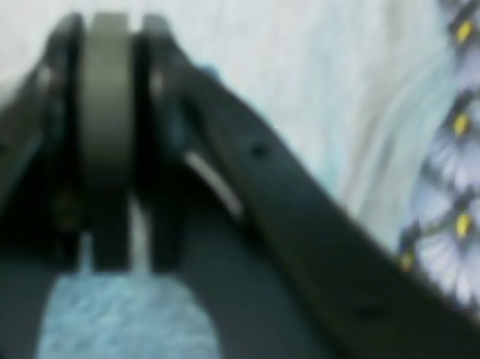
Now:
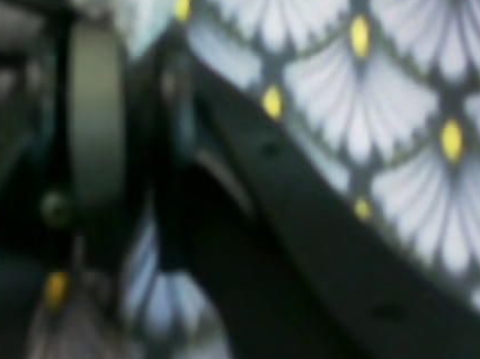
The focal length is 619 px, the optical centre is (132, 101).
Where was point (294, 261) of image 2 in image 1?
on the gripper
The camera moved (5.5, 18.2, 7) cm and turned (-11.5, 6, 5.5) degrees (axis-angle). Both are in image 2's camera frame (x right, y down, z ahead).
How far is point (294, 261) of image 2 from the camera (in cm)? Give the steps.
Match in image 1: it moves with the camera, so can't triangulate
Depth by eye ≈ 6.3 cm
